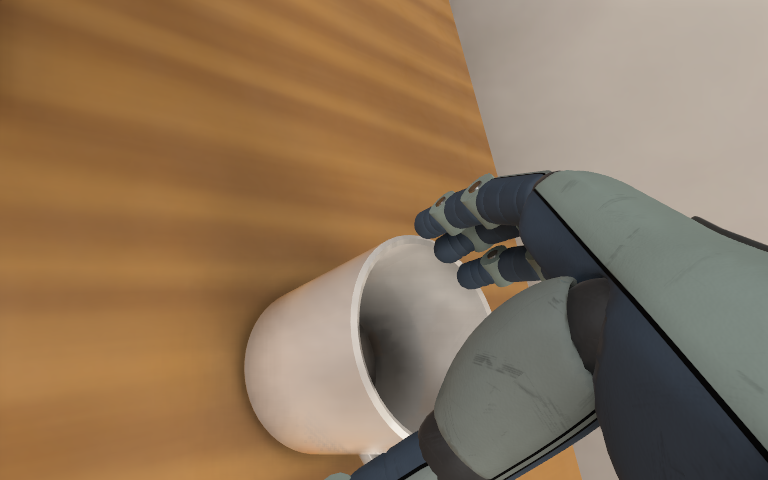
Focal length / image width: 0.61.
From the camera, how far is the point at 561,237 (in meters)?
0.094

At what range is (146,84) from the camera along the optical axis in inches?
9.81

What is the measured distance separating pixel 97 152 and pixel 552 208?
0.209 m

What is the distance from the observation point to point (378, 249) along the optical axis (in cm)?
19.3

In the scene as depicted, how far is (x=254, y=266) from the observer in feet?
0.840

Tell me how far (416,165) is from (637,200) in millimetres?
301

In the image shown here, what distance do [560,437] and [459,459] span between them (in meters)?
0.020

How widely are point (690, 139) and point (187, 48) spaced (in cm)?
63.4

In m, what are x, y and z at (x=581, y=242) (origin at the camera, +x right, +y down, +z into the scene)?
(0.036, 0.000, 0.088)

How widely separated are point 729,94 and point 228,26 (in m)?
0.619

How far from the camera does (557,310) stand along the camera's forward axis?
77 millimetres

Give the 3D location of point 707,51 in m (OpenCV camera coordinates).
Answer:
(0.424, -0.247, 0.626)

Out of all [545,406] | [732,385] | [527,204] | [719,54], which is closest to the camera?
[732,385]

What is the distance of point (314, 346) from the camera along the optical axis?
0.612 feet

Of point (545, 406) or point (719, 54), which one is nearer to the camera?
point (545, 406)

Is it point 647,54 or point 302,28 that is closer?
point 302,28

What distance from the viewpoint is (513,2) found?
84.7cm

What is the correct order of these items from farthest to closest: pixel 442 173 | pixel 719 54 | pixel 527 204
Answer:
pixel 719 54 > pixel 442 173 > pixel 527 204

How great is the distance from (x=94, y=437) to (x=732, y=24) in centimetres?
78.2

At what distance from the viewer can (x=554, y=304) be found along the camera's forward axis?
78 millimetres

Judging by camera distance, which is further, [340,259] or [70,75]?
[340,259]

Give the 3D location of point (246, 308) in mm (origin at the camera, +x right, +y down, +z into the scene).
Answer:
(-71, 35, 245)

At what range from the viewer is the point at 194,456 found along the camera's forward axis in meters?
0.206
